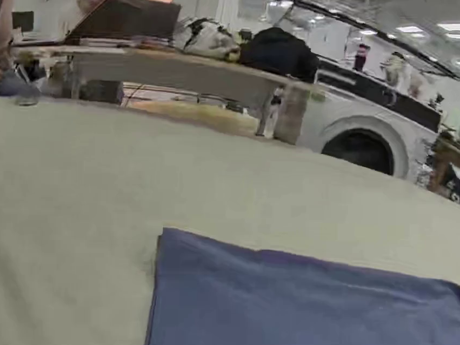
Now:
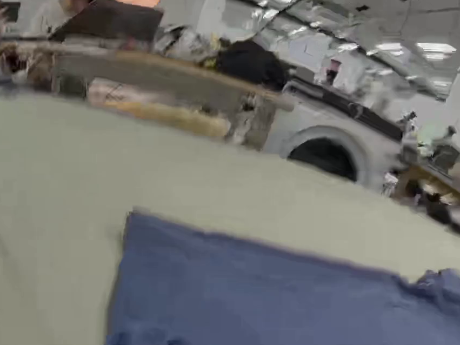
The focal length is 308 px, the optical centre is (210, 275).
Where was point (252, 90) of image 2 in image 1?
[280, 81]
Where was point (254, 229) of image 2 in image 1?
[302, 240]
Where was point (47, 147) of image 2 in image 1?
[64, 159]
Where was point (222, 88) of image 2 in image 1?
[249, 81]
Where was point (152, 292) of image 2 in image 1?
[193, 337]
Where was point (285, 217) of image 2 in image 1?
[333, 223]
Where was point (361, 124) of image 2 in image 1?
[396, 111]
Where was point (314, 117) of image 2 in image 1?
[347, 106]
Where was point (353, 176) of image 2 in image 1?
[390, 169]
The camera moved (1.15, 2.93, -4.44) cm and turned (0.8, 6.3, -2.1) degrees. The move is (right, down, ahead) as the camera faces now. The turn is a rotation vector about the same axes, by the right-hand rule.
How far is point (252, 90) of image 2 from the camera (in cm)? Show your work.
In image 1: (280, 81)
Lens distortion: too large to triangulate
Depth ≈ 87.7 cm
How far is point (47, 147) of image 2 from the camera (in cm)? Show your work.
In image 1: (64, 159)
Lens distortion: too large to triangulate
Depth ≈ 38.7 cm
